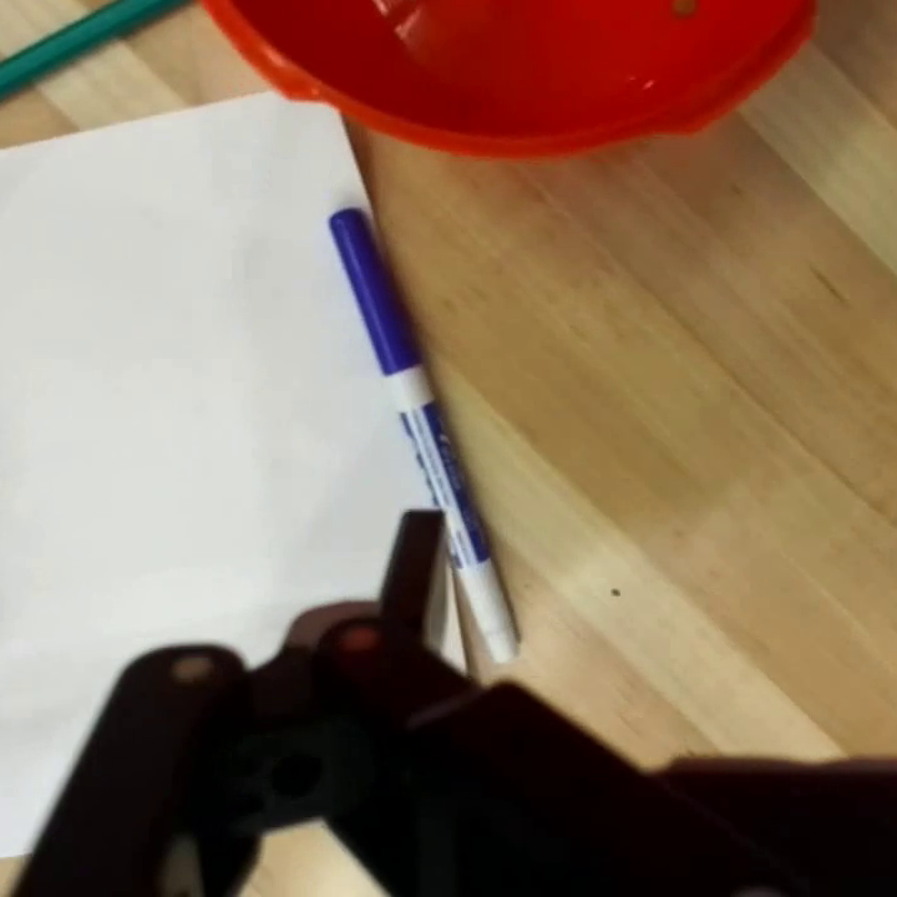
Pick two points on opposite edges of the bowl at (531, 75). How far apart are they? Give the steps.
True size ≈ 10.1 cm
Edges: (265, 79), (768, 79)
Size in the image = 768 − 265 = 503 px
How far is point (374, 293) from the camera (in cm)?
25.6
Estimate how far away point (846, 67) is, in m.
0.248
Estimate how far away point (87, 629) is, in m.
0.287
